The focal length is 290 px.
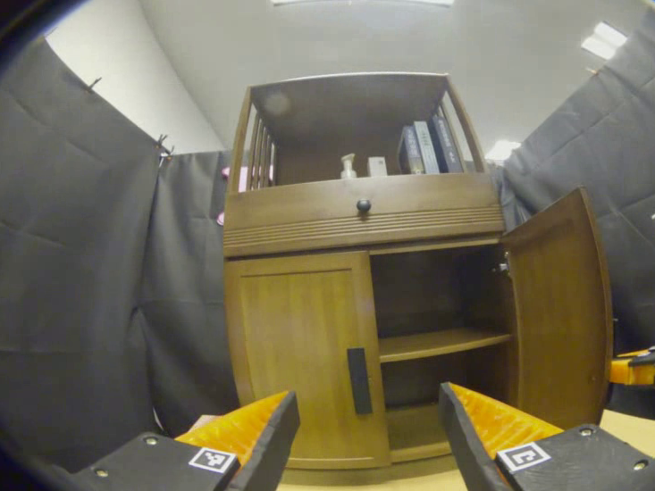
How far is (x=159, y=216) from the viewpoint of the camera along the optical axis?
3.972 ft

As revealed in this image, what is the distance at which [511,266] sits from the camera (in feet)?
1.606

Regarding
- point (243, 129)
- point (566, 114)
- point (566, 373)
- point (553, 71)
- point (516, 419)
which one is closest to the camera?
point (516, 419)

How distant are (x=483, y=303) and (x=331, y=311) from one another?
1.330 feet

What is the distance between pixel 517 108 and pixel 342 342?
322.3cm

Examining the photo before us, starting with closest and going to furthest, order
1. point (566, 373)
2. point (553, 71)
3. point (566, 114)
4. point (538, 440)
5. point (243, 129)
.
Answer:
1. point (538, 440)
2. point (566, 373)
3. point (243, 129)
4. point (566, 114)
5. point (553, 71)

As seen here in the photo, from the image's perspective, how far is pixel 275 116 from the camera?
0.935 meters

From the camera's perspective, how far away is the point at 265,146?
95.7 centimetres

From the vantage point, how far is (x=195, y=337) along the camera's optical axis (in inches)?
41.36

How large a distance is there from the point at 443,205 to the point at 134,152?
1436 mm

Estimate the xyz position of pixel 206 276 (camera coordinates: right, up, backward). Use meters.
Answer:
(-0.529, -0.147, -1.163)

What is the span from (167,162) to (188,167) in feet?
0.502

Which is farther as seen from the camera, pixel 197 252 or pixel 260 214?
pixel 197 252

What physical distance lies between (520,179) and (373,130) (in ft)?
3.136

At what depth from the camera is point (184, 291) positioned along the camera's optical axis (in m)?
1.110

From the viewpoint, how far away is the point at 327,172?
3.460 ft

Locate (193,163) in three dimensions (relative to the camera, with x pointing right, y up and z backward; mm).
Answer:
(-741, 502, -1382)

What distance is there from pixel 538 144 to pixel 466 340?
1.337 metres

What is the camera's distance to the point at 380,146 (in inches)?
41.12

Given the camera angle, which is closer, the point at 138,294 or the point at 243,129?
the point at 243,129

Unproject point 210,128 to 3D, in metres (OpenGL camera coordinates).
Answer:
(-1.336, 1.456, -2.750)

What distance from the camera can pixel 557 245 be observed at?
1.143 ft

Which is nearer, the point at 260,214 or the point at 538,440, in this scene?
the point at 538,440
